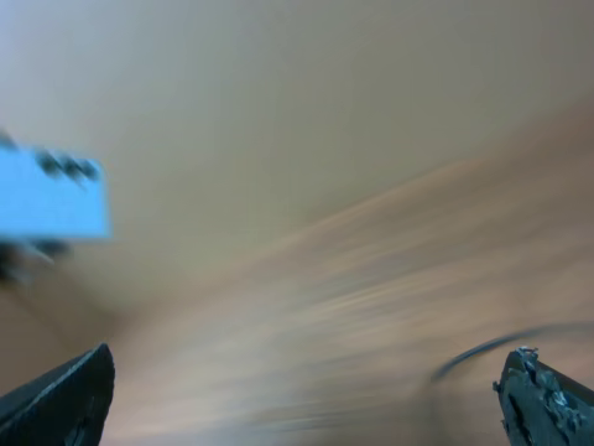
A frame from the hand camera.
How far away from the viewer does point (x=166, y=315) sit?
0.903 m
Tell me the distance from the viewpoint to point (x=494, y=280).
0.341 m
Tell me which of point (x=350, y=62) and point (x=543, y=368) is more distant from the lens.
Point (x=350, y=62)
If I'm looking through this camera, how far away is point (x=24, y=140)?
0.806 m
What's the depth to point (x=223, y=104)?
0.648 m
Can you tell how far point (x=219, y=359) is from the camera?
0.568 m
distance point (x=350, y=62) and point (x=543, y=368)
0.543 m
